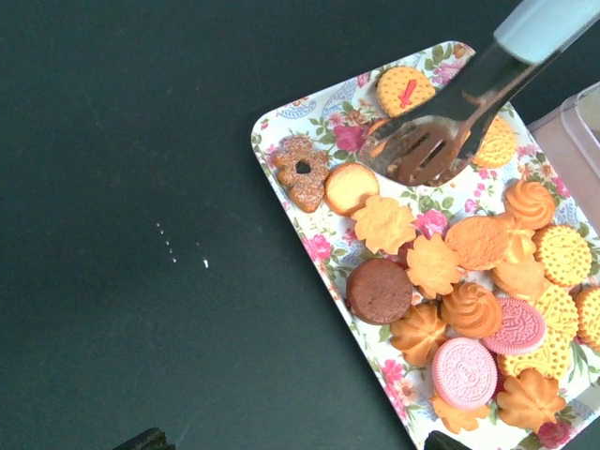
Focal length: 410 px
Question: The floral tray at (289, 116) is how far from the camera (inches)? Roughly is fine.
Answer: 12

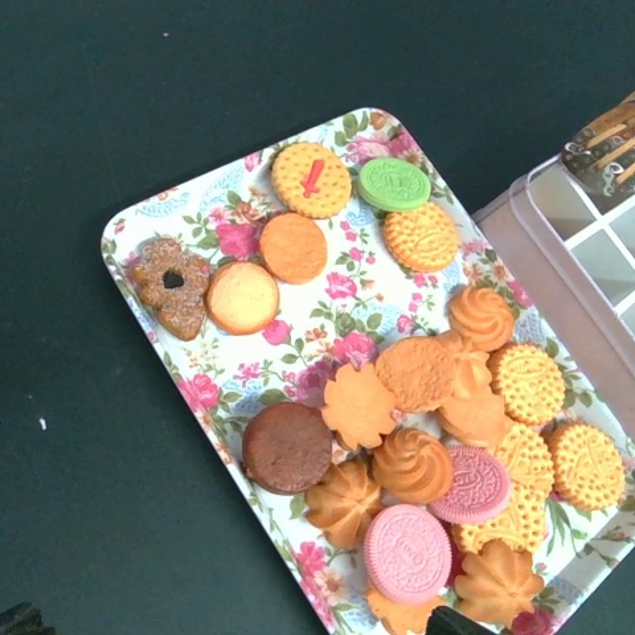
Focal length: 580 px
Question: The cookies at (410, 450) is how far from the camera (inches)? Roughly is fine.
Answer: 11

